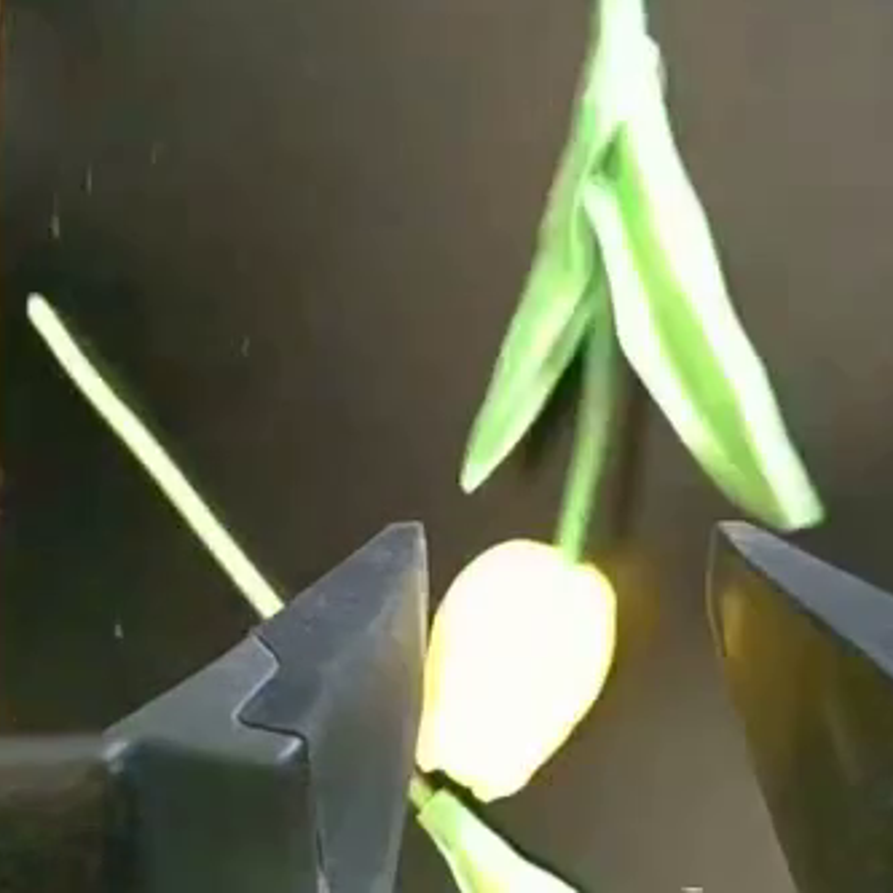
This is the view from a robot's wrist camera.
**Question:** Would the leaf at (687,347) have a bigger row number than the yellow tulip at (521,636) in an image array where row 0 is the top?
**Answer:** no

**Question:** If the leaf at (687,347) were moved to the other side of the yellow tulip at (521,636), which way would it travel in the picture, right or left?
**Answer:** left

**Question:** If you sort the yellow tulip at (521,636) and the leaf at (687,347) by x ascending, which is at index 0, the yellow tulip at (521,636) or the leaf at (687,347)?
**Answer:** the yellow tulip

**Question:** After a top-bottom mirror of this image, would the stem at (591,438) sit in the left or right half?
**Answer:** right

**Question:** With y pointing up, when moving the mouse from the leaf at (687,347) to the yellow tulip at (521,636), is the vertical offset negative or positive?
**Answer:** negative

